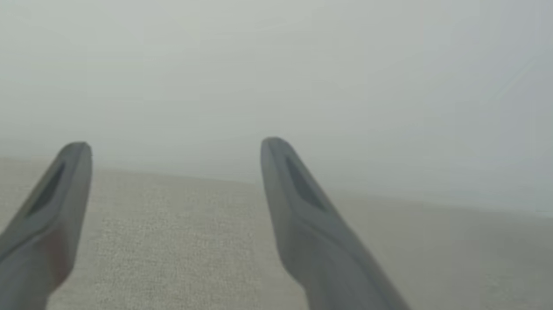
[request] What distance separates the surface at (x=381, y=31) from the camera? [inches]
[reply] 24.2in
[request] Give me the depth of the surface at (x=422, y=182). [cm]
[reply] 74.9cm
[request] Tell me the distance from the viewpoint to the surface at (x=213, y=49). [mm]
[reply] 583mm
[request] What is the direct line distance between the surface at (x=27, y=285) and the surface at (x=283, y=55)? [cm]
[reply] 56.6cm
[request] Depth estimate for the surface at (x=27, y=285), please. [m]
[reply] 0.065m
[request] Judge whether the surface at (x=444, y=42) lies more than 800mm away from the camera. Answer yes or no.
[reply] no
